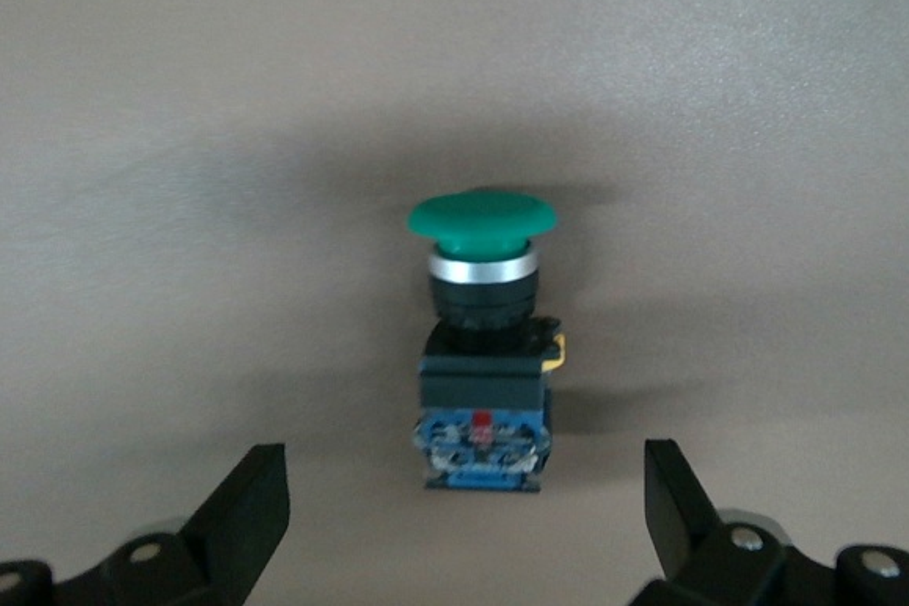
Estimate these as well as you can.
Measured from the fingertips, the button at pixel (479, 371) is 2.6 cm away.
